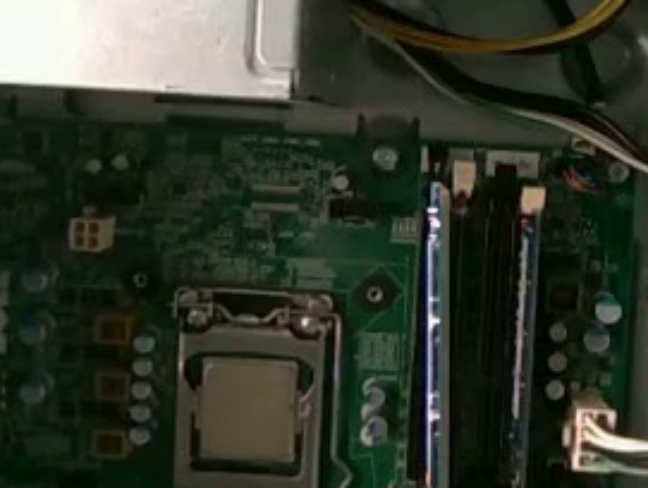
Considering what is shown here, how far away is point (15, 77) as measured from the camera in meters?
0.160

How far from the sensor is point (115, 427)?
0.312 metres

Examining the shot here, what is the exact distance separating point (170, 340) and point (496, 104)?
12.7 centimetres

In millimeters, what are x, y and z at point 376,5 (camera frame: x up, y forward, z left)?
(71, 278, -16)

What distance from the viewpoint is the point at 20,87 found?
164 millimetres

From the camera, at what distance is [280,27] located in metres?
0.155

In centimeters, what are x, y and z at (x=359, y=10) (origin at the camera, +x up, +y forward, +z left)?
(7.0, 27.8, -1.1)

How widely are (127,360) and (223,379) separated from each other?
0.032m

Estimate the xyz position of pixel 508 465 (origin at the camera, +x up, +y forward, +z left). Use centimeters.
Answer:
(-6.5, 28.5, -5.5)

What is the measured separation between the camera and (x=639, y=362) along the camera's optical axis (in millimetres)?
309

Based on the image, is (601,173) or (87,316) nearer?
(601,173)

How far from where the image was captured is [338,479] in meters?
0.310

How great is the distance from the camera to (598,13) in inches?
9.93

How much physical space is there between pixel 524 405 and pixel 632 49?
11.8 centimetres

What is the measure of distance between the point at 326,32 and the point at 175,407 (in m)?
0.149

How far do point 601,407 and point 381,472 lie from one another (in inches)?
2.91

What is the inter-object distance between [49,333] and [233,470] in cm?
7.3

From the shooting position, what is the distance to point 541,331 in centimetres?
29.3

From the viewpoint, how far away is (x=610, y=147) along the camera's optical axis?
0.283 meters
